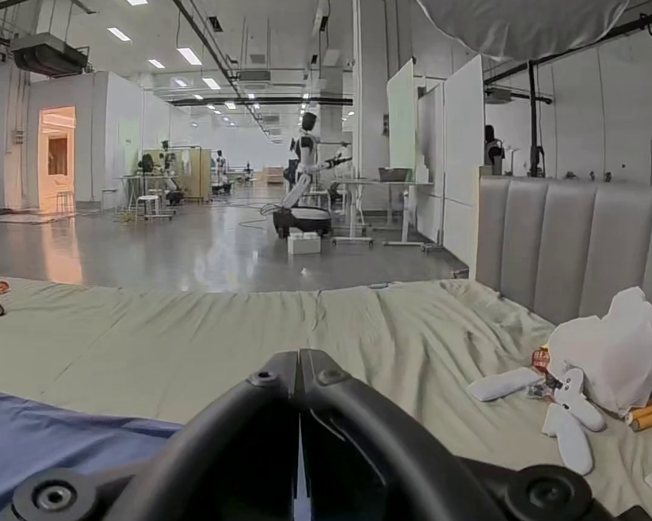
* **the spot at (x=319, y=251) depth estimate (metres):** 3.66
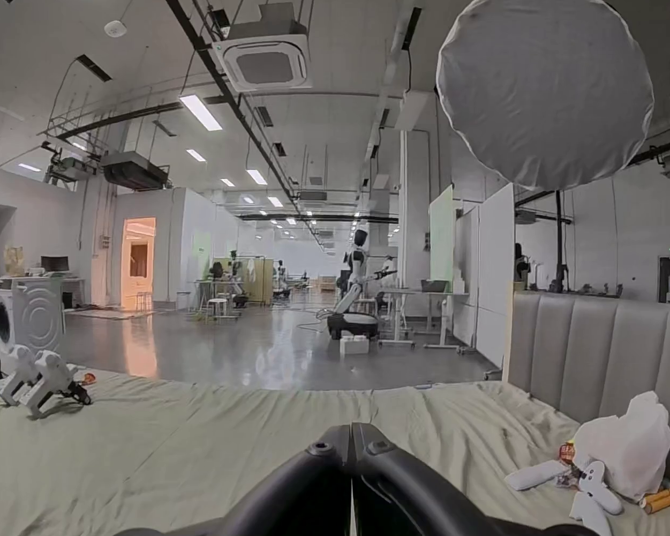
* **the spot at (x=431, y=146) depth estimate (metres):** 5.83
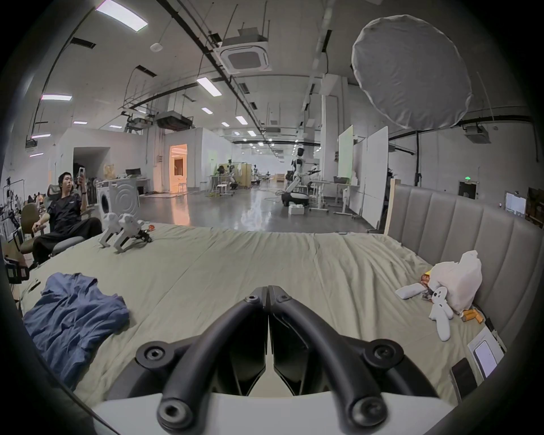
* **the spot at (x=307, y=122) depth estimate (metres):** 6.07
